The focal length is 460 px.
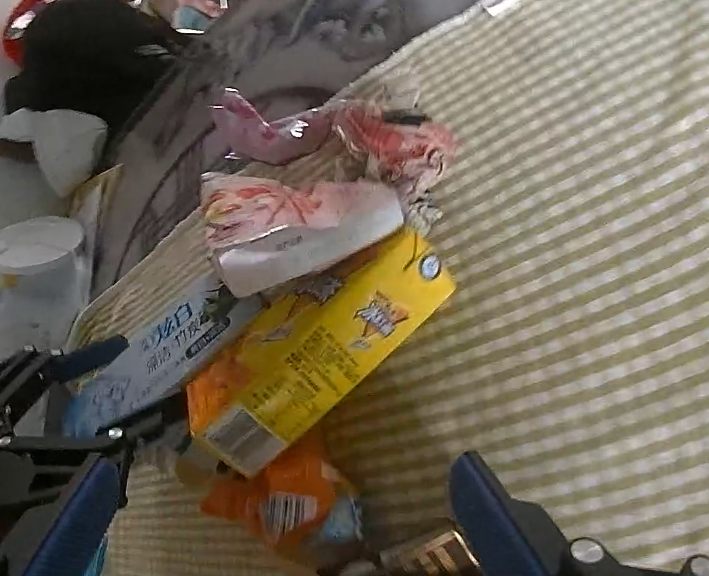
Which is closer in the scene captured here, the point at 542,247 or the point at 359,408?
the point at 542,247

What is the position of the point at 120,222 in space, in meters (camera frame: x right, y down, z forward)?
(-0.309, -0.093, 0.563)

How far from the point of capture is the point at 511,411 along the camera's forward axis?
196 mm

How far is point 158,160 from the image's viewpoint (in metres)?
0.531

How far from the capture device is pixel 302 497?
186mm

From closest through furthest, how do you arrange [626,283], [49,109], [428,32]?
[626,283]
[428,32]
[49,109]

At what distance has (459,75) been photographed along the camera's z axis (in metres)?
0.265

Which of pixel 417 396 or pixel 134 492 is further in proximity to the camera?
pixel 134 492

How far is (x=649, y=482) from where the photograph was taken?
0.148 meters

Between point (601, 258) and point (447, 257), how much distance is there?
0.082m

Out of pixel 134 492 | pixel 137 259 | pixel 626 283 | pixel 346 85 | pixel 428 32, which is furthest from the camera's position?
pixel 137 259

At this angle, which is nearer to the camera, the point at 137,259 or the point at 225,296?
the point at 225,296

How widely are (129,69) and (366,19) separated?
1.983 feet

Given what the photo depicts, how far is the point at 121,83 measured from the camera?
72.6cm

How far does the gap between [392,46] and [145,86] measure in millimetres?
629

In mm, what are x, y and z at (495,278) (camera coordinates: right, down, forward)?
(69, -5, 220)

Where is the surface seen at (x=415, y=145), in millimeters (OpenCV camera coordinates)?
(33, -74, 233)

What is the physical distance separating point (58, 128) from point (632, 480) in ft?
2.898

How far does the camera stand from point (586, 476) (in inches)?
6.54

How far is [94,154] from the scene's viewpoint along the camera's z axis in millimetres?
688

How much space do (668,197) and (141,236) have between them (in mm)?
513

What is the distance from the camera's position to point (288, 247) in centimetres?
18.8

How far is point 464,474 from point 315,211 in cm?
13.1
